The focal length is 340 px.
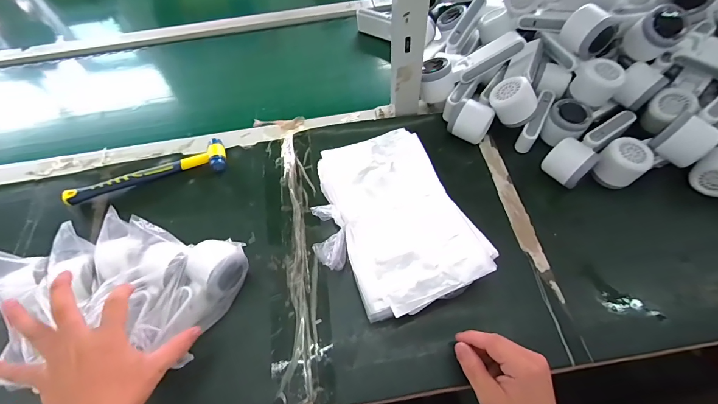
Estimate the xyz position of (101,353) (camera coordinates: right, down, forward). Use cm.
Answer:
(-24.3, 14.3, 32.2)

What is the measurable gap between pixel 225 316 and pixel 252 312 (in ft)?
0.111

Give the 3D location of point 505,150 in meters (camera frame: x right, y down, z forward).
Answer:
(0.233, -0.081, 0.542)

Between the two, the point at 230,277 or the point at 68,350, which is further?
the point at 230,277

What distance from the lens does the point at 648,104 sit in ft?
1.677

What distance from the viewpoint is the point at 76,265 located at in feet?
1.371

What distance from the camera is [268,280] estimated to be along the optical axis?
46.2cm

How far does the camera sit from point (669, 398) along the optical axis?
0.912 metres

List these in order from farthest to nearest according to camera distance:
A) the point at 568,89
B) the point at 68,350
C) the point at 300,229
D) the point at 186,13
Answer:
the point at 186,13 → the point at 568,89 → the point at 300,229 → the point at 68,350

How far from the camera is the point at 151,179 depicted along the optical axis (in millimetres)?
535

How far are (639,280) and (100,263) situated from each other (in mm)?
694

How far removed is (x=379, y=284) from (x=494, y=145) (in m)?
0.307

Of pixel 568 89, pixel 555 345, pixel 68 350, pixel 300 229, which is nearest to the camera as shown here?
pixel 68 350

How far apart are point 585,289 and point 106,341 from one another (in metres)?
0.543

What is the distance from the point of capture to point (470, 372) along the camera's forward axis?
356 mm

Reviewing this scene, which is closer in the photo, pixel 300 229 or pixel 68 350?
pixel 68 350

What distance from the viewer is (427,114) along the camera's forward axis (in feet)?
1.918

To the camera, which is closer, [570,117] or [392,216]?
[392,216]

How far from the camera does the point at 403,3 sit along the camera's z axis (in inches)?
16.76

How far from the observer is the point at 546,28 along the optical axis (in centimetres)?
55.4

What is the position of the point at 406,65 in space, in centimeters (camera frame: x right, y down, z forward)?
(6.7, -19.4, 49.0)

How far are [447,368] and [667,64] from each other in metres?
0.535

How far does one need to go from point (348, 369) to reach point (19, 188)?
615 mm
